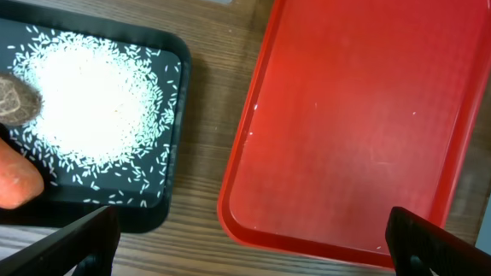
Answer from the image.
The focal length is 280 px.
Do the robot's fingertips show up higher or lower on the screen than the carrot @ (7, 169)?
In the image, the robot's fingertips appear lower than the carrot @ (7, 169).
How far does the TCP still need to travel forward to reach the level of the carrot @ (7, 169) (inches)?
The carrot @ (7, 169) lies ahead of the gripper tips, along the gripper axis, by 4.7 in.
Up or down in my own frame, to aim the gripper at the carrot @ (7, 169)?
In the gripper frame, pointing straight at the carrot @ (7, 169) requires the gripper to move down.
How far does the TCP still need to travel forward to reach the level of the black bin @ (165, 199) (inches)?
The black bin @ (165, 199) lies ahead of the gripper tips, along the gripper axis, by 5.8 in.
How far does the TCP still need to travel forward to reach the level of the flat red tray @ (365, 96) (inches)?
The flat red tray @ (365, 96) lies ahead of the gripper tips, along the gripper axis, by 9.8 in.
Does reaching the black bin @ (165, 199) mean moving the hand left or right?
Measured against the claw, the black bin @ (165, 199) lies left.
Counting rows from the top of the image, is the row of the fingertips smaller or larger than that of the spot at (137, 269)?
The row number is smaller for the fingertips.
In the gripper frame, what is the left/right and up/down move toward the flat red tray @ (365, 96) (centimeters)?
In the end effector's frame, pointing the fingers straight at the flat red tray @ (365, 96) calls for a shift of 13.6 cm right and 4.9 cm down.
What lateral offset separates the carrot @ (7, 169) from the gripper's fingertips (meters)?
The TCP must translate sideways to align with the carrot @ (7, 169), by 0.209 m left.
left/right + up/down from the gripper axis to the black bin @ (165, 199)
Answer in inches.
To line the gripper up with the black bin @ (165, 199) in its own frame, it should move 3.6 in left and 4.8 in down.
